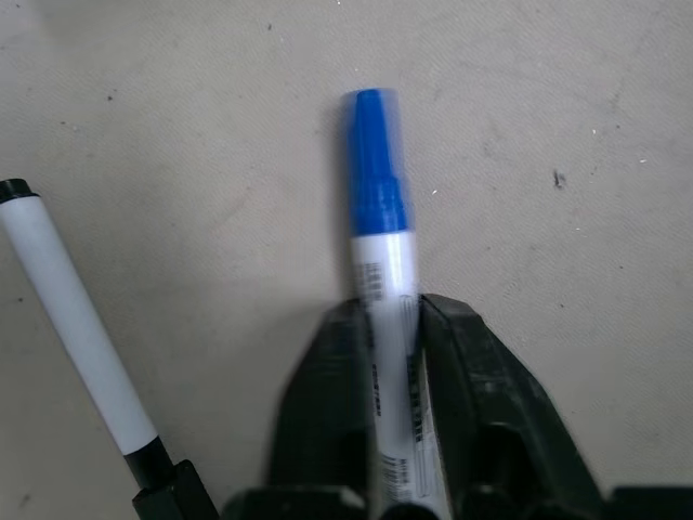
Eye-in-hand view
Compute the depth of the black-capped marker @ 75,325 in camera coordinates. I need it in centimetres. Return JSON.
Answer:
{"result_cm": 10.6}
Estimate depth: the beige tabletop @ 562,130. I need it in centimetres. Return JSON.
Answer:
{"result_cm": 11.1}
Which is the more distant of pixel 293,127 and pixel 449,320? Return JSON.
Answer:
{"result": "pixel 293,127"}
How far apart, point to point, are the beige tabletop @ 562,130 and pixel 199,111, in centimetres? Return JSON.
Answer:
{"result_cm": 9.3}
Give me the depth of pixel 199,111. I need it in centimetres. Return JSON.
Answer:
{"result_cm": 10.5}
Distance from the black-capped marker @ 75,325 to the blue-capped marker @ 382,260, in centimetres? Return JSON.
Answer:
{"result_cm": 7.9}
